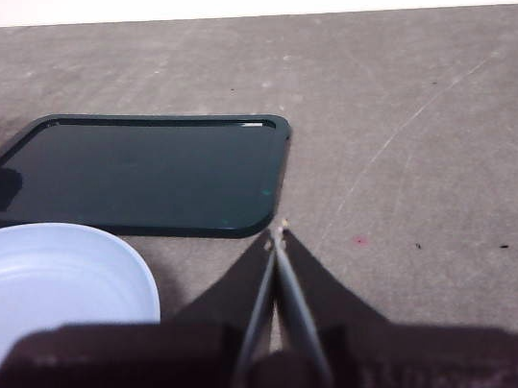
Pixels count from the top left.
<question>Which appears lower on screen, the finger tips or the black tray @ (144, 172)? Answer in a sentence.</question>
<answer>In the camera image, the finger tips appear lower than the black tray @ (144, 172).</answer>
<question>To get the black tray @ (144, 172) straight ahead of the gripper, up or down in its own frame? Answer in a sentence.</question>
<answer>For pointing at the black tray @ (144, 172), the required vertical shift in the gripper's frame is down.</answer>
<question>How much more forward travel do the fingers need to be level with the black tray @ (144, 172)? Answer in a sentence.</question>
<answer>Along where the gripper points, the separation between its tips and the black tray @ (144, 172) is 22.7 cm.</answer>
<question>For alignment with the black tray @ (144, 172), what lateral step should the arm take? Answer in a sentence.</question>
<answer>The TCP must translate sideways to align with the black tray @ (144, 172), by 10.9 cm left.</answer>
